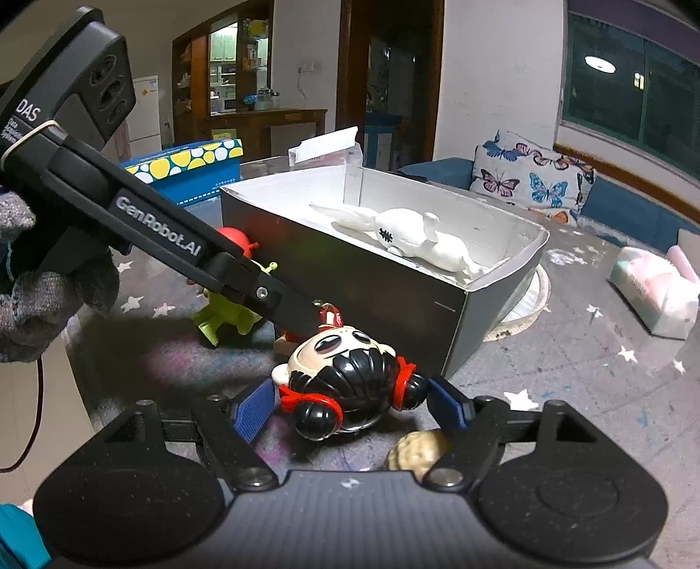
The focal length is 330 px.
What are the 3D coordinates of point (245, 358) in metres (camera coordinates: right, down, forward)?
(-0.073, 0.038, 0.216)

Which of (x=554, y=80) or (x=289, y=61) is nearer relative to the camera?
(x=554, y=80)

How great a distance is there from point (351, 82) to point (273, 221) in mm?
2619

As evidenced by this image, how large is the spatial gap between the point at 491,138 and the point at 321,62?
154.8 centimetres

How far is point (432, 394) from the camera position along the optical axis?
0.439ft

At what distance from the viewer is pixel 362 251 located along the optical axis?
0.20 metres

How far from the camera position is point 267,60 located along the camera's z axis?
2445 millimetres

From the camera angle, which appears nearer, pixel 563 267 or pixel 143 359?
pixel 143 359

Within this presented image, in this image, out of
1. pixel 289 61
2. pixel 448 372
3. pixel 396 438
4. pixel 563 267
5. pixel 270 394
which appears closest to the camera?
pixel 270 394

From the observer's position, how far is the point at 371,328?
0.22 metres

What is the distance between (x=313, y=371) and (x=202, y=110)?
184.23 inches

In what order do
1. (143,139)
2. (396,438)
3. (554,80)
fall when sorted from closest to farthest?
(396,438), (554,80), (143,139)

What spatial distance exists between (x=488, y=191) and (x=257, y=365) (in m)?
1.64

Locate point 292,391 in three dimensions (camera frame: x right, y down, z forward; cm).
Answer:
(-2.5, 3.8, 13.5)

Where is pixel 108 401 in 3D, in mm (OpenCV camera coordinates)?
(-165, 67, 170)

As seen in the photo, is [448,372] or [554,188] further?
[554,188]

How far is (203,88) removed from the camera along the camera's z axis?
3.34 metres

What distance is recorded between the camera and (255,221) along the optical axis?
275 mm

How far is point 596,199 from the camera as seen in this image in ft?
4.44

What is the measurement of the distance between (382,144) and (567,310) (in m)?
3.51

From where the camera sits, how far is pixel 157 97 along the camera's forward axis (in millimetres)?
3073

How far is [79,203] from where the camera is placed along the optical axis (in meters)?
0.07

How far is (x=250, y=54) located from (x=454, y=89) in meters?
2.37
